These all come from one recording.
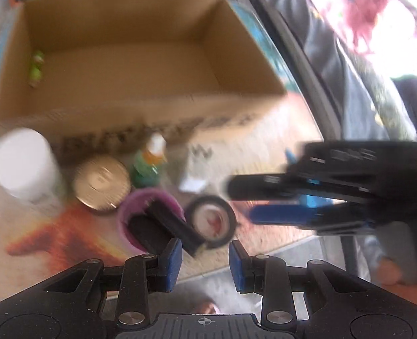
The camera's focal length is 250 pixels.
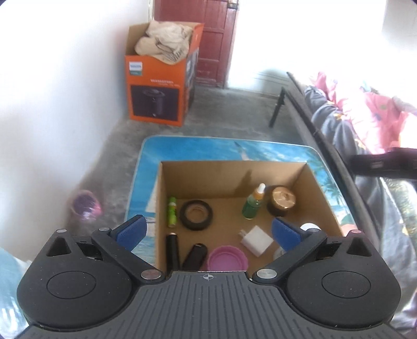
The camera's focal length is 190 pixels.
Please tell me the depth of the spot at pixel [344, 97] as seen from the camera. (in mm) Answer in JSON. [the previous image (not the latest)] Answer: {"answer_mm": 451}
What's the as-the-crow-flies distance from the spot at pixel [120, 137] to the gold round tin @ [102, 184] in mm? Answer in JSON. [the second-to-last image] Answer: {"answer_mm": 49}
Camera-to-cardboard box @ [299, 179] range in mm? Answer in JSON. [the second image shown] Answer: {"answer_mm": 404}
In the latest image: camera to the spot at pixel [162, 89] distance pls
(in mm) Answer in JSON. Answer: {"answer_mm": 1161}
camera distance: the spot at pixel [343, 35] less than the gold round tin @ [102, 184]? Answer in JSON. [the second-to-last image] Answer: {"answer": false}
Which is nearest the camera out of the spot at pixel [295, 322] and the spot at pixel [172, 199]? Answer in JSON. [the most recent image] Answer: {"answer": "spot at pixel [295, 322]"}
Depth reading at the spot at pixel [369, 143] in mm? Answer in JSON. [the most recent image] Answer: {"answer_mm": 602}
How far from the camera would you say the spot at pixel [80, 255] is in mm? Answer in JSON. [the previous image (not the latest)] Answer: {"answer_mm": 223}
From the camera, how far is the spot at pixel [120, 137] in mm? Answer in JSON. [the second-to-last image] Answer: {"answer_mm": 231}
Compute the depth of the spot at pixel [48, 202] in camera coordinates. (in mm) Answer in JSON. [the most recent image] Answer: {"answer_mm": 619}
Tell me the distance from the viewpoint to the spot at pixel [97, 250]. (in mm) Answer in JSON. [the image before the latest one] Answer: {"answer_mm": 231}
